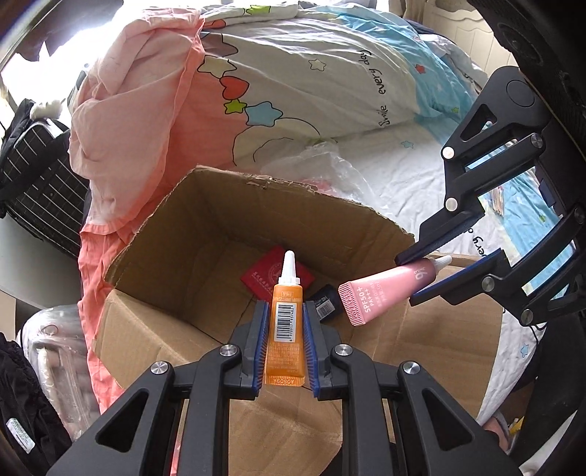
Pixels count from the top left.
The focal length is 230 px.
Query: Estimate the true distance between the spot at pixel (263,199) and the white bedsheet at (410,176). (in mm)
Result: 334
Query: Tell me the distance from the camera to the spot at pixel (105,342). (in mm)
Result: 153
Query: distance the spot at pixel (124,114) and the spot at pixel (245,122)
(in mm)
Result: 203
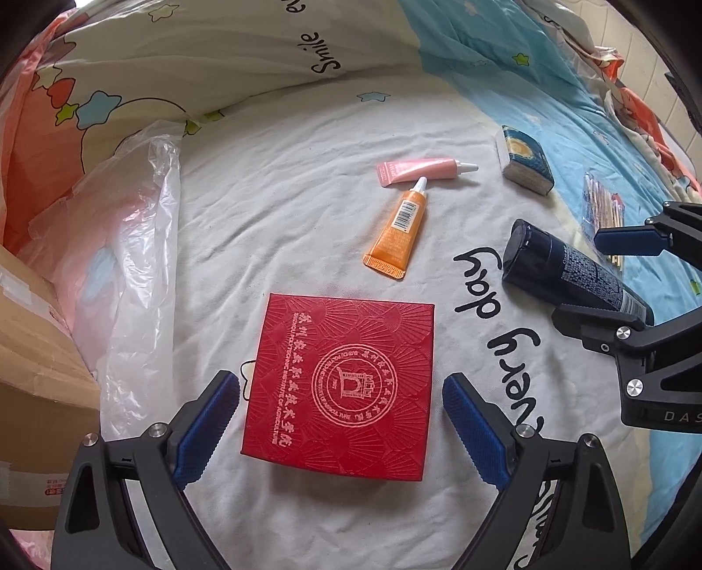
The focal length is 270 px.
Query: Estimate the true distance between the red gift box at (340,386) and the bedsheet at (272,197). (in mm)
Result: 141
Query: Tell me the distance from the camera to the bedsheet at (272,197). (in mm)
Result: 176
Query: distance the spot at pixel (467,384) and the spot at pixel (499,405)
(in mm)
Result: 39
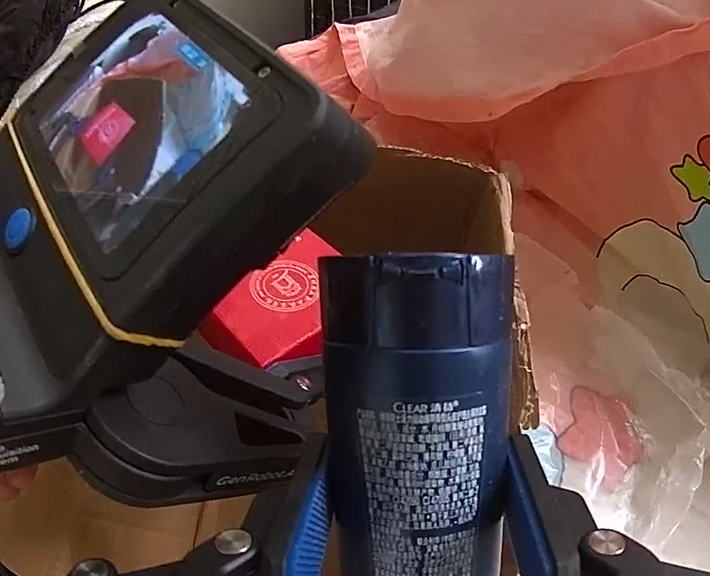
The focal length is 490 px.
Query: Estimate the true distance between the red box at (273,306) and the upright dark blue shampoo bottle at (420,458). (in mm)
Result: 124
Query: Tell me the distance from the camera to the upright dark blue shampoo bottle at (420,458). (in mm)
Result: 88
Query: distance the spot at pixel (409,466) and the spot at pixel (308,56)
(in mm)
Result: 507
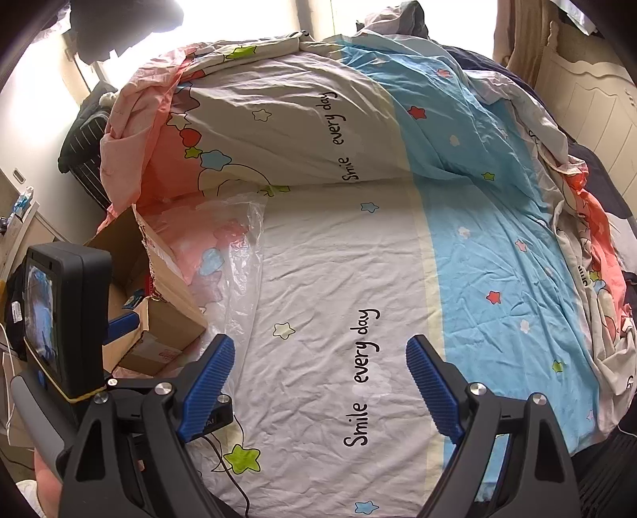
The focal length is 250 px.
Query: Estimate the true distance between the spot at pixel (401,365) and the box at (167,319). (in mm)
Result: 341
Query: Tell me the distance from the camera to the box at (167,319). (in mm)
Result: 288
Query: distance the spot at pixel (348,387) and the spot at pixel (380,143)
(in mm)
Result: 422
